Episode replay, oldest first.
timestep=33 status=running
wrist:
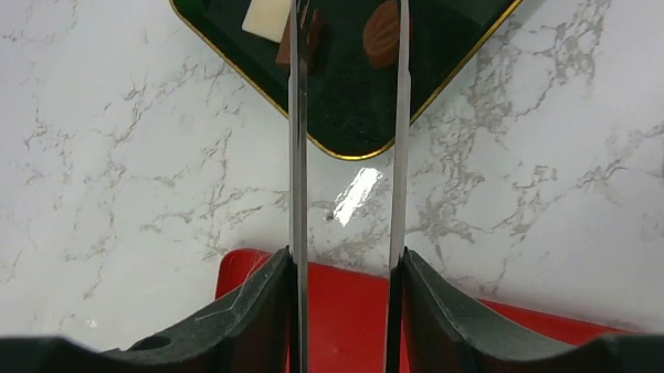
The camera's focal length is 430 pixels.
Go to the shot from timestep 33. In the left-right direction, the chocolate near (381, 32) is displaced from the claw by 1.9 cm right.
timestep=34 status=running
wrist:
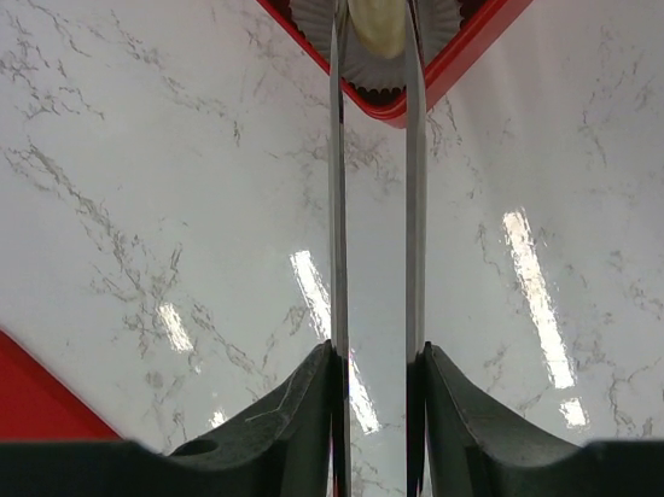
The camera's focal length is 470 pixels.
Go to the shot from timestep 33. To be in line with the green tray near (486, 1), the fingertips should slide 7.8 cm right.
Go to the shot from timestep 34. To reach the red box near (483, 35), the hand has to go right.
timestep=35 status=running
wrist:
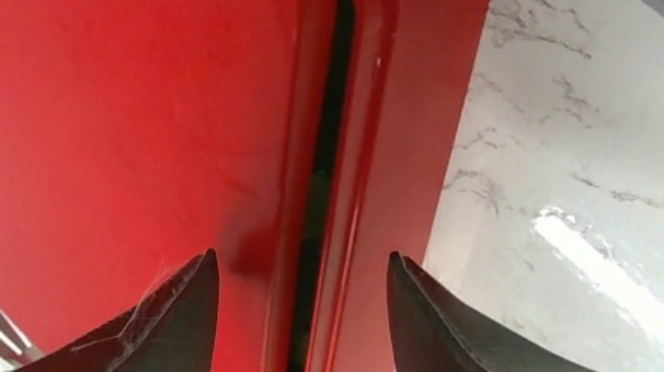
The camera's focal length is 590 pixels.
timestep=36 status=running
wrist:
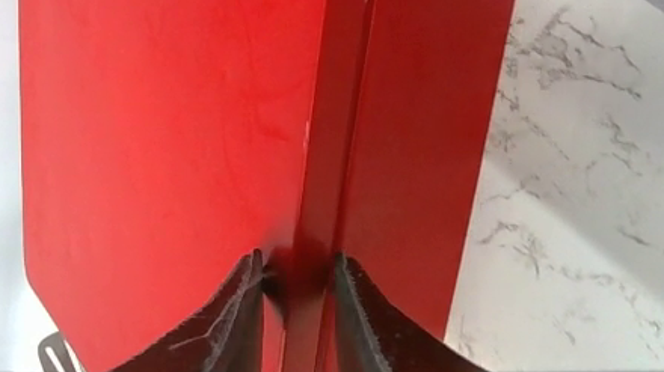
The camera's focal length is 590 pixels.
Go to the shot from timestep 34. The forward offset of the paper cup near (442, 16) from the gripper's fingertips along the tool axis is 13.8 cm.
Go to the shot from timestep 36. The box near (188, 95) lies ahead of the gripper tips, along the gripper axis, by 4.7 cm.
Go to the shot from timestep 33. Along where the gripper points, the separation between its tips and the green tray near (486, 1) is 15.6 cm.
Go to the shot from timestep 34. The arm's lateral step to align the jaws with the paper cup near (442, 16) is 2.8 cm right.
